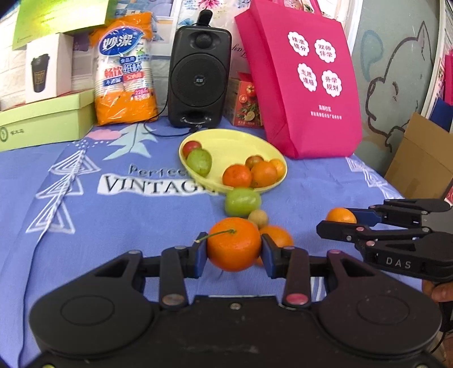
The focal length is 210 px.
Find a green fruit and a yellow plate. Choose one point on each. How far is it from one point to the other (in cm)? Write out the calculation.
Green fruit: pixel (241, 201), depth ≈ 24.6 cm
Yellow plate: pixel (228, 147), depth ≈ 40.1 cm
Gap in the image plane ≈ 9.3 cm
Depth gap = 40.1 - 24.6 = 15.5 cm
Distance = sqrt(gap in the image plane^2 + depth gap^2) = sqrt(9.3^2 + 15.5^2) = 18.1 cm
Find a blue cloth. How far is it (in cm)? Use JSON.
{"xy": [73, 209], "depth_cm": 20.3}
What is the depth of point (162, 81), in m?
0.479
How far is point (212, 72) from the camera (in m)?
0.390
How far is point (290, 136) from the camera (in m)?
0.375
